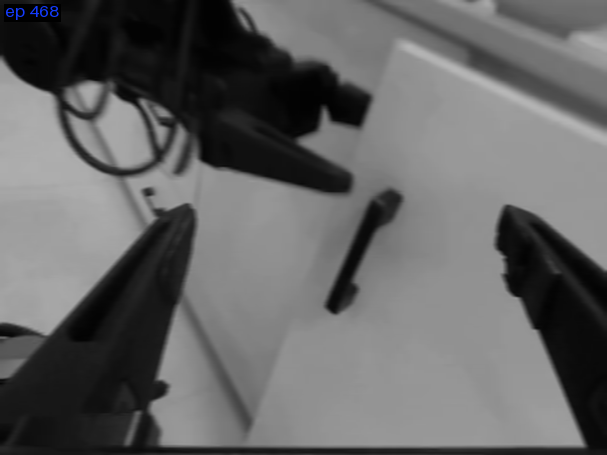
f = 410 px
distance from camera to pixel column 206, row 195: 776 mm
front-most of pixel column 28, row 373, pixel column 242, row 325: pixel column 28, row 373
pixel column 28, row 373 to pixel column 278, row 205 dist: 486 mm
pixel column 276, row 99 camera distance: 258 mm
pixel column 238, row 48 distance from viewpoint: 240 mm
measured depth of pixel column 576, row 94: 231 mm
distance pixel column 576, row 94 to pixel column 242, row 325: 620 mm
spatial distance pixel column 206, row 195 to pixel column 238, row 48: 556 mm
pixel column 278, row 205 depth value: 553 mm
